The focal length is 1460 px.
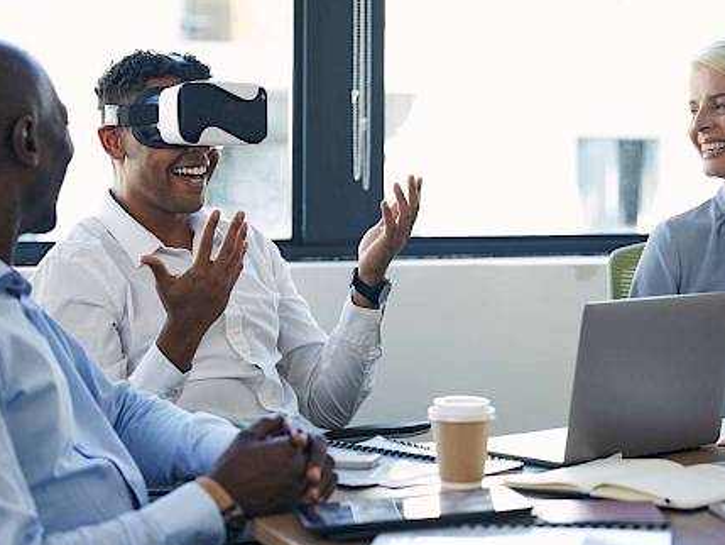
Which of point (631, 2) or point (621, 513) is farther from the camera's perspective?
point (631, 2)

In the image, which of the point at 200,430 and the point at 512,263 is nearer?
the point at 200,430

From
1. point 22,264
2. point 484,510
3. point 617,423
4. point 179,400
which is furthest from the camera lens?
point 22,264

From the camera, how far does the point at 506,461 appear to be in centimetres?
210

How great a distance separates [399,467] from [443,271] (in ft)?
4.75

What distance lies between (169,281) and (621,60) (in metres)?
1.88

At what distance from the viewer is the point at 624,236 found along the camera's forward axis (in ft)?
12.5

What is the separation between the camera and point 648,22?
3830mm

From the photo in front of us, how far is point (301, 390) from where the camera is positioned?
283 centimetres

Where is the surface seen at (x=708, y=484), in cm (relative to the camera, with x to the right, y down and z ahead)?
(45, 28, 189)

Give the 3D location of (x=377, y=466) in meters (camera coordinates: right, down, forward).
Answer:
(0.02, 0.28, 2.07)

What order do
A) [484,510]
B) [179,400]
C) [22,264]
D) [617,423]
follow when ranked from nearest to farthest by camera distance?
1. [484,510]
2. [617,423]
3. [179,400]
4. [22,264]

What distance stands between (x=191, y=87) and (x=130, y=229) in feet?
1.71

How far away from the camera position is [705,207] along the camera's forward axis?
2.93 m

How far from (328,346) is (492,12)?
1284 mm

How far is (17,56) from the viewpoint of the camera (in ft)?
5.63

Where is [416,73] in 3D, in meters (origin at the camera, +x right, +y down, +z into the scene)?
(0.13, -0.49, 3.64)

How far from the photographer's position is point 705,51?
3.04 meters

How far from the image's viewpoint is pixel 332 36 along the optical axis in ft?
11.5

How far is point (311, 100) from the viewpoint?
352cm

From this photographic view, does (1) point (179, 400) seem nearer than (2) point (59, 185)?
No

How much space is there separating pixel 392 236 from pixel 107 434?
2.98 feet

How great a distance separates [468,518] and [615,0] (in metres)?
2.36
